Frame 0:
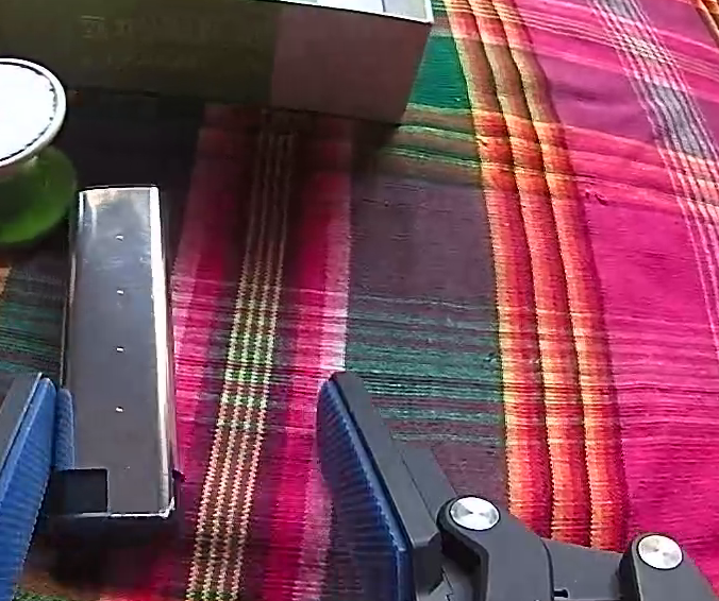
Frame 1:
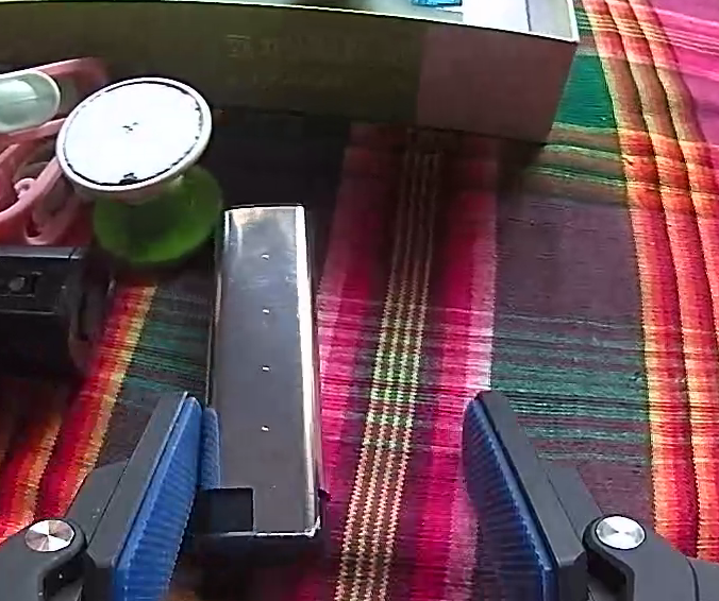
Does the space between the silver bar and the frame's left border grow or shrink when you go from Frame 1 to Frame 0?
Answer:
shrink
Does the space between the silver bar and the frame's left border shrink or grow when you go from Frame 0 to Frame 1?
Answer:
grow
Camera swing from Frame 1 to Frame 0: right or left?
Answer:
right
